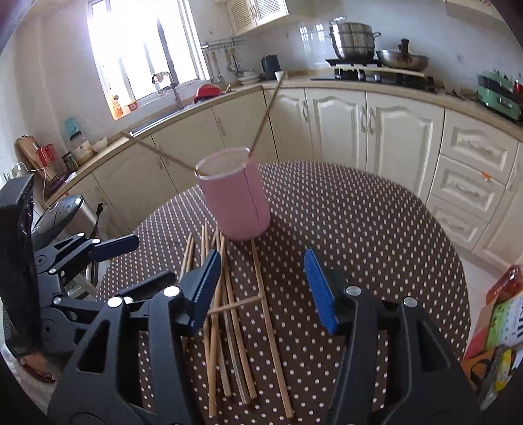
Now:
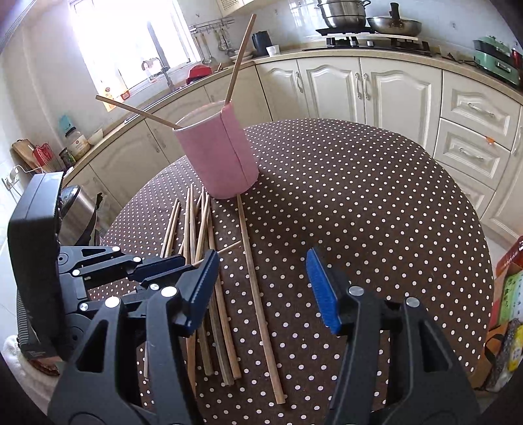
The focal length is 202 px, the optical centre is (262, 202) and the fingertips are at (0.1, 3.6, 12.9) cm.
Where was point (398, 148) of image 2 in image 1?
[398, 203]
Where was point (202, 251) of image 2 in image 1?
[219, 292]
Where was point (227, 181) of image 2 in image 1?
[243, 225]
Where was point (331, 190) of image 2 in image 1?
[337, 243]
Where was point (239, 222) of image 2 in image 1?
[254, 266]
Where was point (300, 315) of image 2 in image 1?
[306, 349]
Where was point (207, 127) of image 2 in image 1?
[230, 179]
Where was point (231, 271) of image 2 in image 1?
[247, 310]
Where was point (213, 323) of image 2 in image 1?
[232, 353]
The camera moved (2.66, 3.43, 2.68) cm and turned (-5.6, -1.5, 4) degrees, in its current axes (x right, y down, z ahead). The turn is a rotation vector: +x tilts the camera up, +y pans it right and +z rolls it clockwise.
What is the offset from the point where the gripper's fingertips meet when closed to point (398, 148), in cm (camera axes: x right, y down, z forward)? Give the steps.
Match in image 1: (398, 203)
Lens distortion: too large to triangulate
Estimated depth: about 23.2 cm
Right of the camera: about 19.3 cm
Down from the camera: about -7.6 cm
Offset = (right, down, depth) - fingertips = (19.3, -7.6, 23.2) - (0.1, 3.6, 12.9) = (19.2, -11.2, 10.3) cm
Between the fingers? no
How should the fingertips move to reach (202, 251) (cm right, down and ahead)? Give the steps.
Match in image 1: (219, 292)
Lens distortion: small
With the camera's turn undone = (219, 292) rotated by (5.6, 1.5, -4) degrees = (231, 271)
Shift in x = 231 - 202 = 29 px
Pixels from centre = 231 - 262 = -31 px
Depth = (focal length * move right - pixels from centre * move ahead) / shift = (202 * 2.66 - (-31) * 2.68) / 29 = (537.32 - (-83.08)) / 29 = 620.4 / 29 = 21.4 cm
Right of the camera: about -6.7 cm
Down from the camera: about 5.5 cm
Offset = (right, down, depth) - fingertips = (-6.7, 5.5, 21.4) - (0.1, 3.6, 12.9) = (-6.8, 1.9, 8.5) cm
Between the fingers? no
